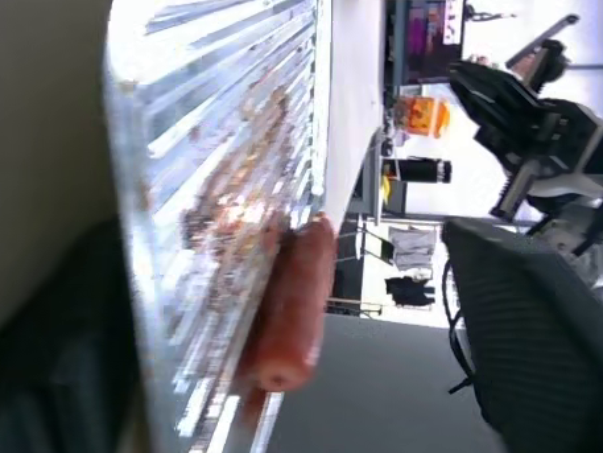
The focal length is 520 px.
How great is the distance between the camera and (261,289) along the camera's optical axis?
155 millimetres

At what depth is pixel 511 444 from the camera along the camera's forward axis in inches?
3.31

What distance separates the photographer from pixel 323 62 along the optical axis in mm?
228

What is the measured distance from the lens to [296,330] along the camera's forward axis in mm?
145

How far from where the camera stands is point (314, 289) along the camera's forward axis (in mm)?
166

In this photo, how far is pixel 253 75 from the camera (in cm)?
12.9

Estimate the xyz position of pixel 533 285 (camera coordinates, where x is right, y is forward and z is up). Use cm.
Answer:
(3.2, 7.5, -0.8)

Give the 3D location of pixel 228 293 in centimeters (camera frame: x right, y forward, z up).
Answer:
(-1.8, 12.6, -1.6)

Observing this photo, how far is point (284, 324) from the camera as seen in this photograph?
0.478 feet

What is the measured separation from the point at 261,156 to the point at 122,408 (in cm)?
9.0

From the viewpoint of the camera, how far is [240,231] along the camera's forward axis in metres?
0.132

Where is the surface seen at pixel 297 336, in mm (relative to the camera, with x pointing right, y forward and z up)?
(-1, 143, -29)

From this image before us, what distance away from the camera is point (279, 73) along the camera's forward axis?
15.5cm

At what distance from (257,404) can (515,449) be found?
0.275 ft
